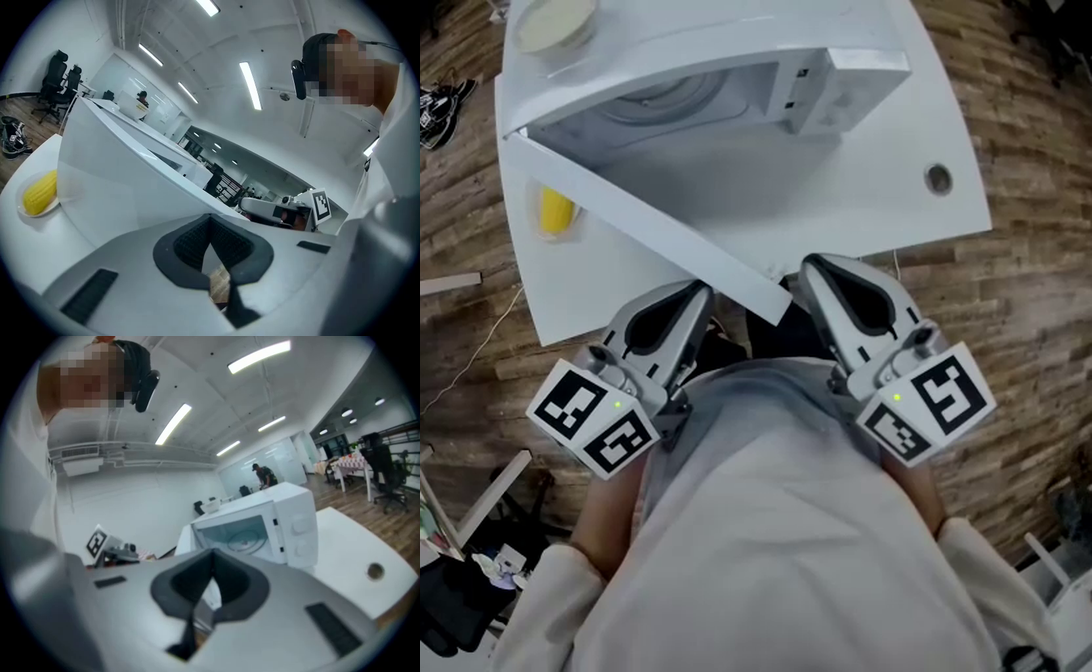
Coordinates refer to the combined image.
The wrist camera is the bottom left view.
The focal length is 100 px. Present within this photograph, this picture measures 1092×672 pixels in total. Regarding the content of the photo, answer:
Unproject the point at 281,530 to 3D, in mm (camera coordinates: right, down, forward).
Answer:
(195, 85, 237)

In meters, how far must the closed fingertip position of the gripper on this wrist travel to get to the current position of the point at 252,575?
0.063

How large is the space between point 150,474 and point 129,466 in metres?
0.776

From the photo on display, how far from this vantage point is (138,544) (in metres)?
2.169

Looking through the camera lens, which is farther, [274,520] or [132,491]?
[132,491]

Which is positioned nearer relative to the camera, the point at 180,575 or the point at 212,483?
the point at 180,575

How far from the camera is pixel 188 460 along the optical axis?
4.191 m

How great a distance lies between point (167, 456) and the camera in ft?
11.088

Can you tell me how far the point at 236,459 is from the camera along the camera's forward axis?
206.53 inches

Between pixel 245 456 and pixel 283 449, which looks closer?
pixel 283 449

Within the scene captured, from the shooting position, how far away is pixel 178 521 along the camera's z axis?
10.810ft

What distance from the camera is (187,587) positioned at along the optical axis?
6.4 cm

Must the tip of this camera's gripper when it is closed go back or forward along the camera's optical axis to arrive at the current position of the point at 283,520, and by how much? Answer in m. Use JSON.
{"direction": "forward", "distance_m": 0.115}

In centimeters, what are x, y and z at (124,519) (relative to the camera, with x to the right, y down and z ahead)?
(-234.3, 49.5, 210.4)

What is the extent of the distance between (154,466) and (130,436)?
127.4cm

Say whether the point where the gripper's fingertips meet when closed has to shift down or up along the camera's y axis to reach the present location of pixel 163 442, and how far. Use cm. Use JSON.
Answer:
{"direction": "up", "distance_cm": 154.3}

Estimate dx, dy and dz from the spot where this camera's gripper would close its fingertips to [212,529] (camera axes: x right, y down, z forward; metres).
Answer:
(0.012, 0.111, 0.452)

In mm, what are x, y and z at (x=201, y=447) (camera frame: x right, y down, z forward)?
(-595, -2889, 4977)

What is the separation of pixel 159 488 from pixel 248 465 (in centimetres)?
445.4

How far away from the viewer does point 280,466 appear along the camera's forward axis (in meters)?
4.091

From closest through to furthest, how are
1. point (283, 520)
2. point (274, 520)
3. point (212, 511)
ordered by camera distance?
1. point (283, 520)
2. point (274, 520)
3. point (212, 511)

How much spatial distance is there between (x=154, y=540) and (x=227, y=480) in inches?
189.57

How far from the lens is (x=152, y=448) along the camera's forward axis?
2834mm

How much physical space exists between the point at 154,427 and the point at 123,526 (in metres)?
3.036

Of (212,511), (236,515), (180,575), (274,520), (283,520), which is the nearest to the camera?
(180,575)

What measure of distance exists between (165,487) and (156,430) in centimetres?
199.7

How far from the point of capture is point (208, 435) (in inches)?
163.98
